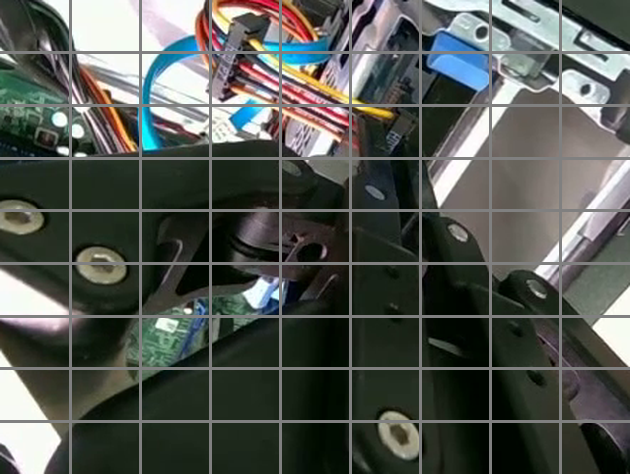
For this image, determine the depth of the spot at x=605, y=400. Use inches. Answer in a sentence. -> The spot at x=605, y=400 sits about 3.9 inches away.
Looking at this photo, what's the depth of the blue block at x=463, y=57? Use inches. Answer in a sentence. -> It's about 5.5 inches away.
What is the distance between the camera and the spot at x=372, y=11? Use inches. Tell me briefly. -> About 7.2 inches.
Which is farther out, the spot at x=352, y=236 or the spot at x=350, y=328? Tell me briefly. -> Looks like the spot at x=352, y=236.
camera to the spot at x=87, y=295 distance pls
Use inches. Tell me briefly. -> 2.7 inches or so.
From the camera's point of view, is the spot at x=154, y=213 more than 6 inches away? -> No
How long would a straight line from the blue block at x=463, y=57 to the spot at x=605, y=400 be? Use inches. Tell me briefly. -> Roughly 3.4 inches.
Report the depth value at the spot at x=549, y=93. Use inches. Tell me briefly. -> Estimated at 9.3 inches.
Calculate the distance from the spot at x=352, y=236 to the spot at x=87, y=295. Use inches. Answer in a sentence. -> They're about 1.8 inches apart.
